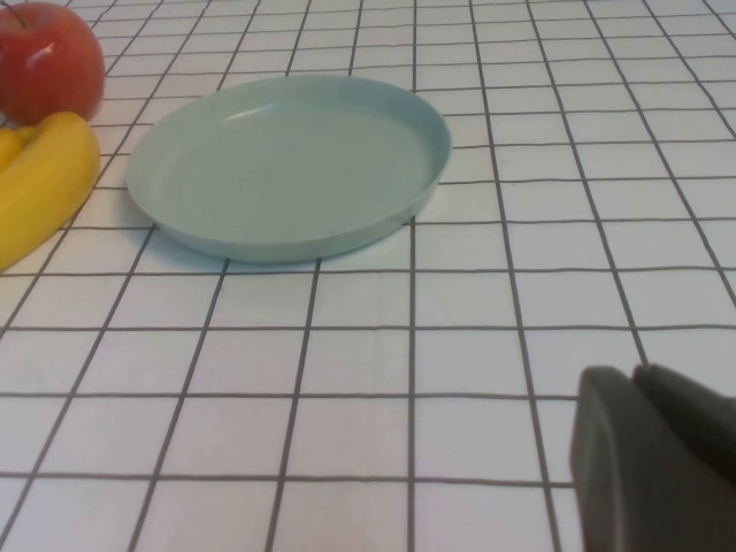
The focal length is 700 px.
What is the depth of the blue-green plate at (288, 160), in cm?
39.2
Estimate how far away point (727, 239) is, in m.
0.351
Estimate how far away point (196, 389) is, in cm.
29.4
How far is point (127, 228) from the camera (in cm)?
38.6
